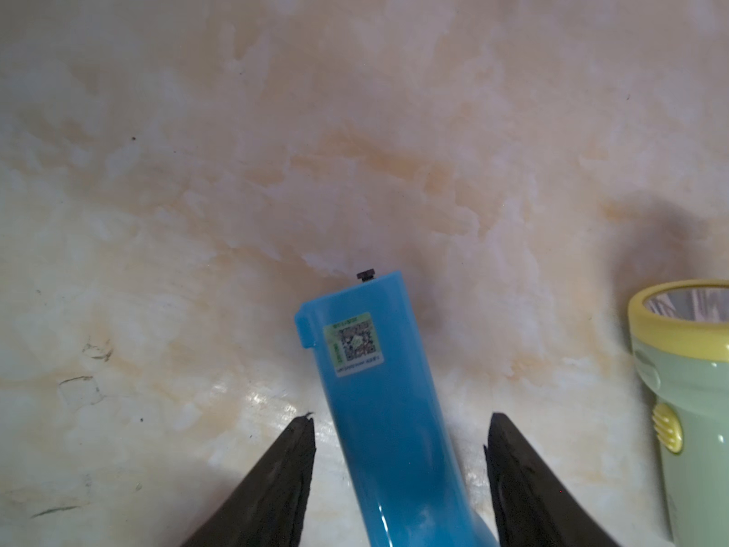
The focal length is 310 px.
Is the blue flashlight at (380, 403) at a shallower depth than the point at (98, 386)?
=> Yes
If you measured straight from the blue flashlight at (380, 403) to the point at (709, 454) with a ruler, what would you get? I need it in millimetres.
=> Going straight from the blue flashlight at (380, 403) to the point at (709, 454) covers 118 millimetres.
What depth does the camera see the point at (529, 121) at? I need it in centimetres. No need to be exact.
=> The camera sees the point at (529, 121) at a depth of 11 centimetres.
